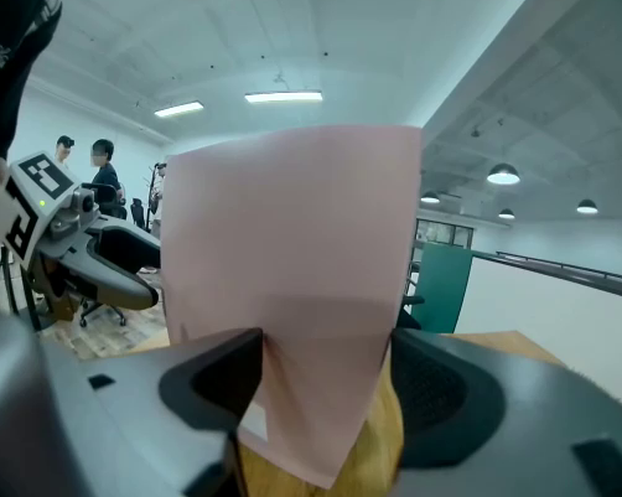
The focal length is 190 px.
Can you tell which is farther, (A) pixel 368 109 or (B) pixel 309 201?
(A) pixel 368 109

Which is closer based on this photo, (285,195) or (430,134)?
(285,195)

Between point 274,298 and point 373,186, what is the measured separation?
7.4 cm

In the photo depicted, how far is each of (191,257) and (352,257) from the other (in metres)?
0.12

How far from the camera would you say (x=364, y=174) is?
74 mm

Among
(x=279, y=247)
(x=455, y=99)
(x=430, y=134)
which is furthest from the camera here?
(x=430, y=134)

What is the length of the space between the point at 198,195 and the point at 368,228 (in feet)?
0.38

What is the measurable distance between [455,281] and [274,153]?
1.12m

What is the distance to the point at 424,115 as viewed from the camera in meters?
1.41

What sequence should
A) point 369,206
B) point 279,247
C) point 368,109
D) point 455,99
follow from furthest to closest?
point 368,109, point 455,99, point 279,247, point 369,206

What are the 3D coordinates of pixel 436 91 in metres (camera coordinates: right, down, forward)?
(1.089, -1.379, 1.103)

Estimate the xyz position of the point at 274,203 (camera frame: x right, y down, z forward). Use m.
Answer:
(-0.019, -0.023, 0.095)

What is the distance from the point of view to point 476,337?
0.40m

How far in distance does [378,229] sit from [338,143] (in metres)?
0.04

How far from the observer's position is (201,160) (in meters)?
0.12

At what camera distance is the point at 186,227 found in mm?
127

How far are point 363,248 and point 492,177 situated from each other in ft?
11.42

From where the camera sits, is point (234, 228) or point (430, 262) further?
point (430, 262)

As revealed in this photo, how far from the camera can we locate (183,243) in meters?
0.13

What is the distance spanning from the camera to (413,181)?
0.07m

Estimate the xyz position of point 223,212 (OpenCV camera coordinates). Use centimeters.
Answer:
(-5.4, -2.2, 11.0)

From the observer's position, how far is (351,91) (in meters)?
2.57

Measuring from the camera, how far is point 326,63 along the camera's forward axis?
209.0 cm
